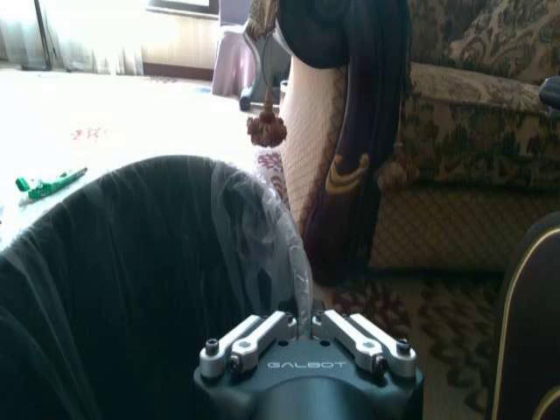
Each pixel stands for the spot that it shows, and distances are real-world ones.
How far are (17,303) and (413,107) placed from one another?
69.8 cm

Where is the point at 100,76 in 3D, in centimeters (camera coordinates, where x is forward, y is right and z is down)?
(261.5, -168.7, -96.6)

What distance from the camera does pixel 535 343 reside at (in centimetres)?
31.7

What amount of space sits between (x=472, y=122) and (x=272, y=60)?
1.856 m

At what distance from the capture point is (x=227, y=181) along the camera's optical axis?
225 mm

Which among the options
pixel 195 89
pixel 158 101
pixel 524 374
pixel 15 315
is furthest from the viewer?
pixel 195 89

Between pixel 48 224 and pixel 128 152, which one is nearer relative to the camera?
pixel 48 224

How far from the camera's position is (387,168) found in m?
0.682

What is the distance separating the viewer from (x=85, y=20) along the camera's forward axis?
263.4cm

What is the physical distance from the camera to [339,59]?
2.053 ft

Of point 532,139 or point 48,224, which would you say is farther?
point 532,139

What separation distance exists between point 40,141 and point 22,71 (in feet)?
5.449

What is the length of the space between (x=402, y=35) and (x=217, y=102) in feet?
6.226

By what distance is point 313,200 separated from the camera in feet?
2.451

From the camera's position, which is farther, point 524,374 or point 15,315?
point 524,374

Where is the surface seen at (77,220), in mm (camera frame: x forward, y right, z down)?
(210, -152, 2)

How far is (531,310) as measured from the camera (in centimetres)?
32.0

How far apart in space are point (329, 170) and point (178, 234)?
1.705 feet

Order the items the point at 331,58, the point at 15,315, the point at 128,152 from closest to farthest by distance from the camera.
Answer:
the point at 15,315 < the point at 331,58 < the point at 128,152

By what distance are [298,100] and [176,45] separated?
2.373 metres

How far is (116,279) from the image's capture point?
0.225 metres

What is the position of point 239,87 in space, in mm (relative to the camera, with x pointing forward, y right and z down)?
(2564, -392, -865)

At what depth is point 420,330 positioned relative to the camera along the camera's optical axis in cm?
74.1
